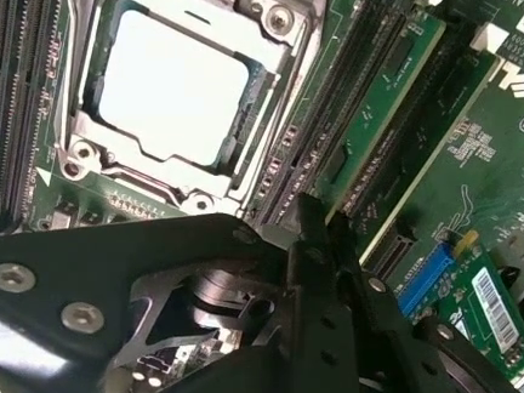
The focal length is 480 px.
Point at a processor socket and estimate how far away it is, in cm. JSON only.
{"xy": [197, 55], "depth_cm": 15.1}
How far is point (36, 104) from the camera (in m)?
0.17
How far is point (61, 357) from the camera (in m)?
0.07
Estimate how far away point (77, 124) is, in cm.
16.7
